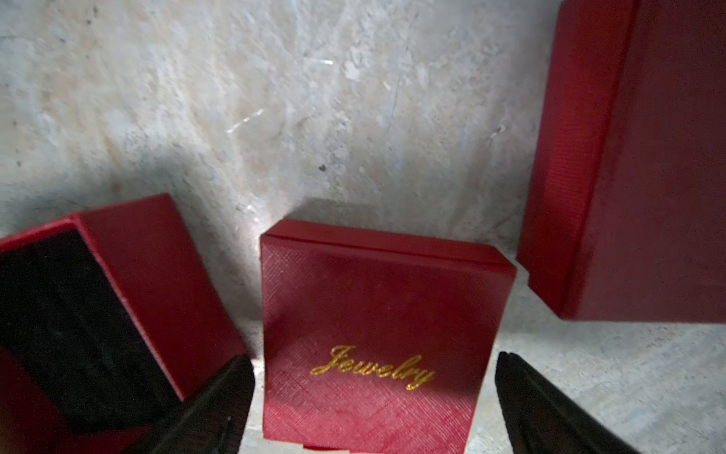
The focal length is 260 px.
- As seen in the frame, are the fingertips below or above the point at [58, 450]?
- above
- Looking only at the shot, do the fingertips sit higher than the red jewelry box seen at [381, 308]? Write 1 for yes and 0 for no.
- 0
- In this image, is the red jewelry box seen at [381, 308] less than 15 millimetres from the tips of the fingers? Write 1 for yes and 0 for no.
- 0
